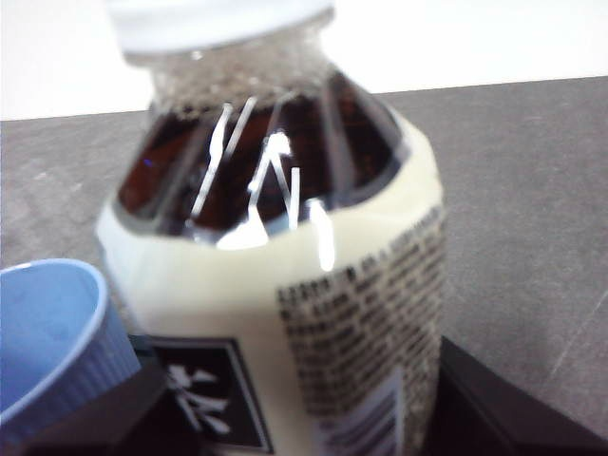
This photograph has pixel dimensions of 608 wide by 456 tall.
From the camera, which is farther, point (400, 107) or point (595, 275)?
point (400, 107)

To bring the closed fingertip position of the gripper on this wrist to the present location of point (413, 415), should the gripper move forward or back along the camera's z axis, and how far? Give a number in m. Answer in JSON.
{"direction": "back", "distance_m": 0.039}

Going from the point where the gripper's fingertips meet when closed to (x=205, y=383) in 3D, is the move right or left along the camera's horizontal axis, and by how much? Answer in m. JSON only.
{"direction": "left", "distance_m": 0.018}

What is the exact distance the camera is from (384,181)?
6.4 centimetres

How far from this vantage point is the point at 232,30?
0.201ft

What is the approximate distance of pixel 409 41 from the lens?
521 millimetres

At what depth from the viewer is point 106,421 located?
0.07m

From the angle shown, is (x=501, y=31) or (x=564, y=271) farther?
(x=501, y=31)

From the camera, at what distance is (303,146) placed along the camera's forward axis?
0.201 ft

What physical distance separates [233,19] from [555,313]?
0.25 m

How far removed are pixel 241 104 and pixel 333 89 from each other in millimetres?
14

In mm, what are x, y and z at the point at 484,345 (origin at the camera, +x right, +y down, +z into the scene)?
(95, 65, 236)

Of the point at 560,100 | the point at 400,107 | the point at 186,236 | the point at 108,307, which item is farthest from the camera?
the point at 400,107

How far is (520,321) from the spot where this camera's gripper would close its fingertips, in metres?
0.17

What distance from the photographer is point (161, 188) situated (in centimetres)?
6.2

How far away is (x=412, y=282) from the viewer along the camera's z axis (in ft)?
0.22

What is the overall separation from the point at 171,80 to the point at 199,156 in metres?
0.01

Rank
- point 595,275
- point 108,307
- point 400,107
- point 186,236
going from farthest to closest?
point 400,107, point 595,275, point 108,307, point 186,236

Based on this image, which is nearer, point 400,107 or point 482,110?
point 482,110

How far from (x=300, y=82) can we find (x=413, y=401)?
0.06m

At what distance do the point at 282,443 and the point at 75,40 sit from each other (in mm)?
700

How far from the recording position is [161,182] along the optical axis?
2.46 inches

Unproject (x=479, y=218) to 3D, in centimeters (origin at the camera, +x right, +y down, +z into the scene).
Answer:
(12.7, -0.6, 32.5)

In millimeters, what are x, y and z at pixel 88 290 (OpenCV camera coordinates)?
(-87, 25, 169)

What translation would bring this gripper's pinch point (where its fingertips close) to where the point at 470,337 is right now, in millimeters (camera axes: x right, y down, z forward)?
(88, 33, 118)

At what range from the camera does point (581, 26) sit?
0.47 meters

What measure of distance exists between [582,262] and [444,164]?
15.7 cm
